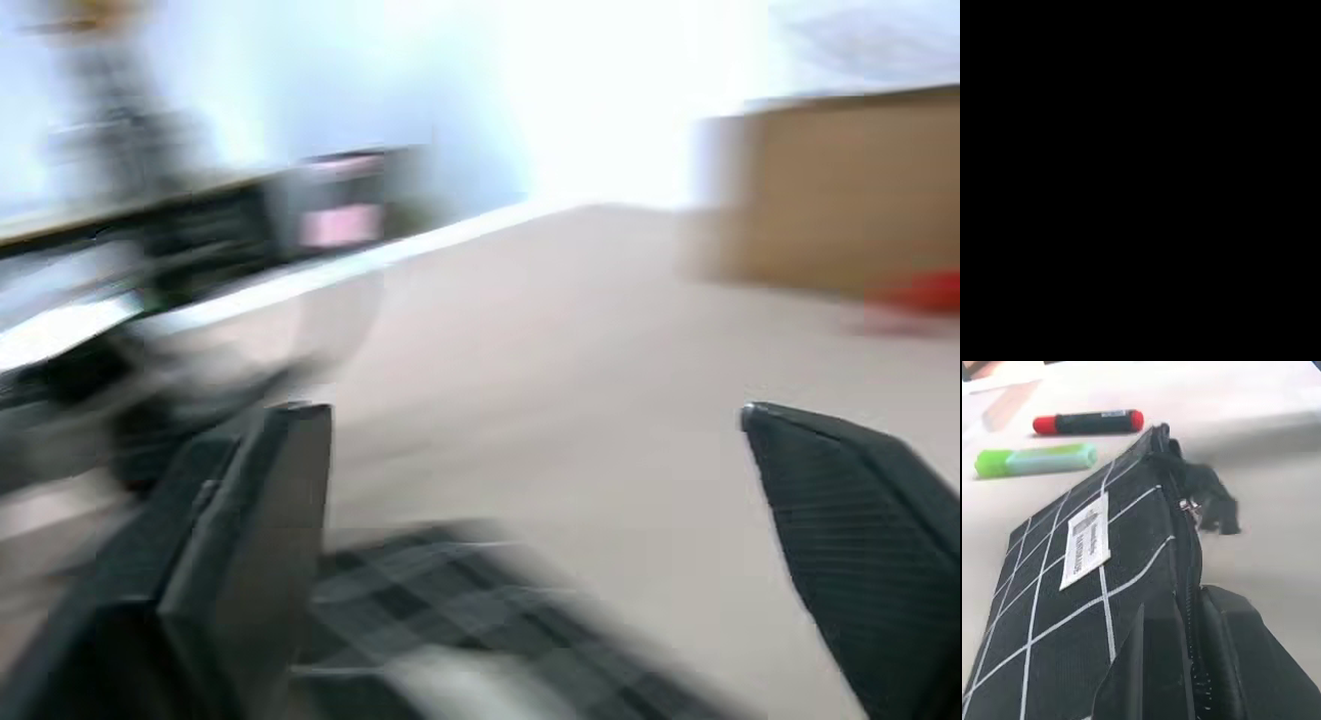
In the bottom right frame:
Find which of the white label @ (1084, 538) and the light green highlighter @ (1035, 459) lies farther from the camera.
the light green highlighter
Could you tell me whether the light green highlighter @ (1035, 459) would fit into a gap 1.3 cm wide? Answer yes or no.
no
